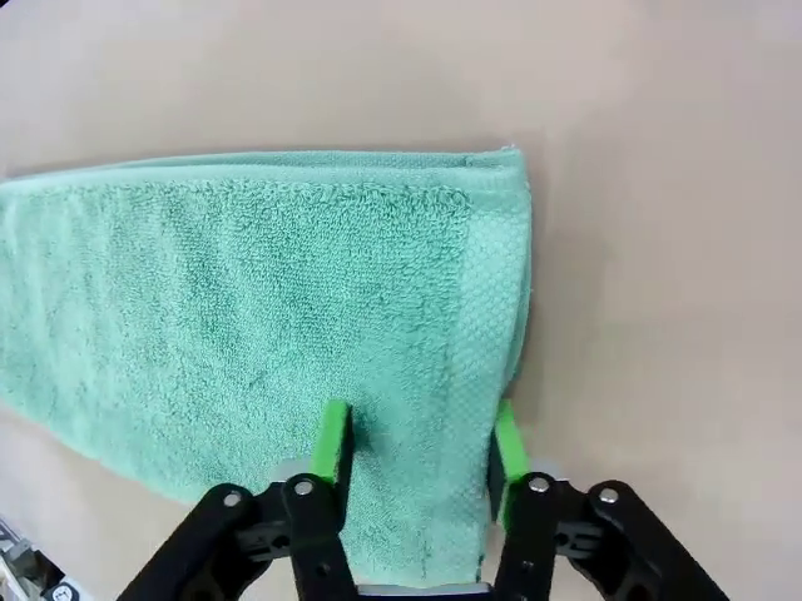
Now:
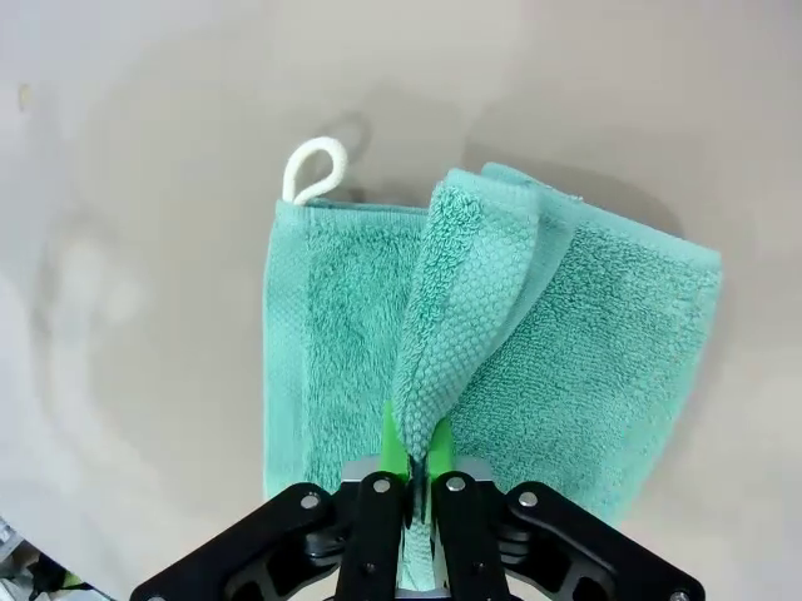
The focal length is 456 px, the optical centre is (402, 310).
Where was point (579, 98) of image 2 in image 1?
[136, 58]
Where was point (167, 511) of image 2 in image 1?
[24, 443]
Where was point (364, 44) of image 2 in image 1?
[53, 73]
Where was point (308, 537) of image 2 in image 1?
on the gripper
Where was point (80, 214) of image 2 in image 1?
out of view
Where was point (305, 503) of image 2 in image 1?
on the gripper
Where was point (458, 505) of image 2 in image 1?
on the gripper
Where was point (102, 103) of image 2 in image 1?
out of view
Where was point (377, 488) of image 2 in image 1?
on the gripper
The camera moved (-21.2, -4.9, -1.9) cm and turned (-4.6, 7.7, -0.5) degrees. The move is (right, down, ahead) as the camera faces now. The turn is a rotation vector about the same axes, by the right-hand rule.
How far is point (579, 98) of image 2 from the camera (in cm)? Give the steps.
Same point in image 1: (136, 58)
Lens distortion: too large to triangulate
Estimated depth ≈ 15.4 cm
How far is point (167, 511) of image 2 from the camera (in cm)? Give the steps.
Same point in image 1: (24, 443)
Lens distortion: too large to triangulate
Estimated depth ≈ 27.4 cm
